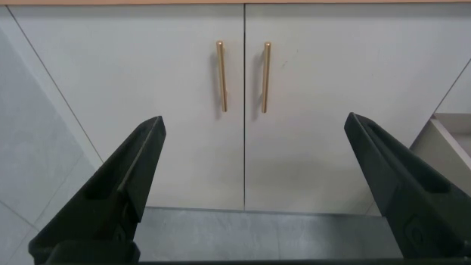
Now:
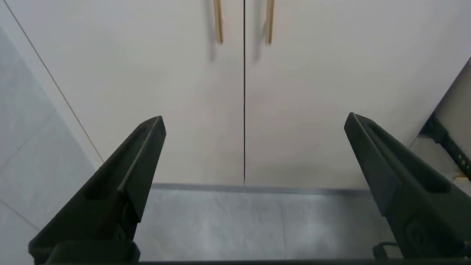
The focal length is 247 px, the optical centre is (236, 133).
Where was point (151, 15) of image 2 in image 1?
[168, 87]
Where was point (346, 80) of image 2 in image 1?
[330, 133]
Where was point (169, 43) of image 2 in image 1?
[182, 106]
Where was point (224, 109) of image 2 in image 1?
[227, 153]
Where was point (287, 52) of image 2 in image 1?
[280, 114]
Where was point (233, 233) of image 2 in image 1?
[234, 251]
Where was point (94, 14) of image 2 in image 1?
[121, 86]
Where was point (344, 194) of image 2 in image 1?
[333, 215]
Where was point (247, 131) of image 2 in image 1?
[247, 169]
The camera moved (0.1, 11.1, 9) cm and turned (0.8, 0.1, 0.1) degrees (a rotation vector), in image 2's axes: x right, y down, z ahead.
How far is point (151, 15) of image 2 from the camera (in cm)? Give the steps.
In image 1: (168, 87)
Lens distortion: small
Corrected for the turn = (168, 87) rotated by (-0.8, -0.1, -0.1) degrees = (168, 91)
Shift in y = 91 − 15 = 76 px
Pixels from centre = 91 − 133 = -42 px
Depth = (focal length × move down − pixels from centre × move ahead) ÷ shift = (247 × 11.1 − (-42) × 9) ÷ 76 = (2741.7 − (-378)) ÷ 76 = 3119.7 ÷ 76 = 41.0 cm
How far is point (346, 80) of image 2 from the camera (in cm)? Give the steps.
In image 1: (330, 133)
Lens distortion: small
Corrected for the turn = (330, 133) rotated by (-0.8, -0.1, -0.1) degrees = (330, 136)
Shift in y = 136 − 80 = 56 px
Pixels from centre = 136 − 133 = 3 px
Depth = (focal length × move down − pixels from centre × move ahead) ÷ shift = (247 × 11.1 − 3 × 9) ÷ 56 = (2741.7 − 27) ÷ 56 = 2714.7 ÷ 56 = 48.5 cm
